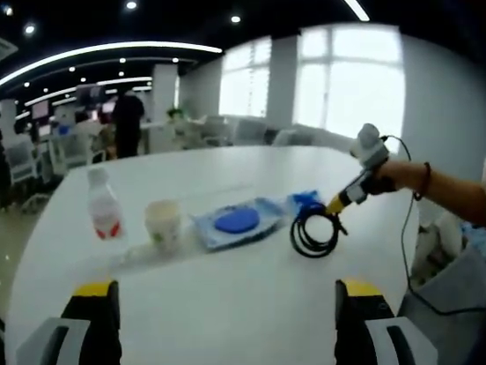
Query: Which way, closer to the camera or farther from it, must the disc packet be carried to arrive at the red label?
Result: Closer
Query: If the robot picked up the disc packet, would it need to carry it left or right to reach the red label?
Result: Left
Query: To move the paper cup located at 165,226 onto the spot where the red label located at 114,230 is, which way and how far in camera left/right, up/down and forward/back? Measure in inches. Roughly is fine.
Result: Left 3 inches, then down 0 inches, then back 2 inches
